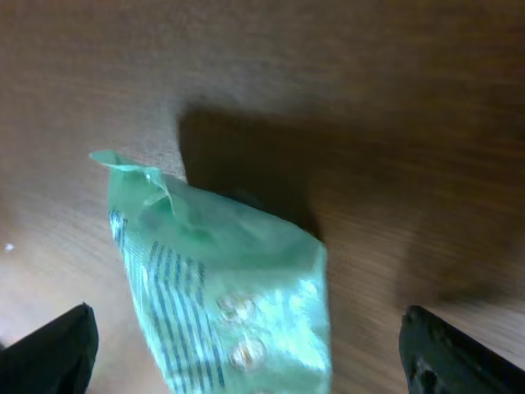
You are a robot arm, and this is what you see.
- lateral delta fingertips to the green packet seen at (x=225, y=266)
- Left 0.2 inches.
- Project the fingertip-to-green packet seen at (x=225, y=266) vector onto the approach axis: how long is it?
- 0.3 inches.
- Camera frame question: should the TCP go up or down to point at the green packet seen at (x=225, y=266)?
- Up.
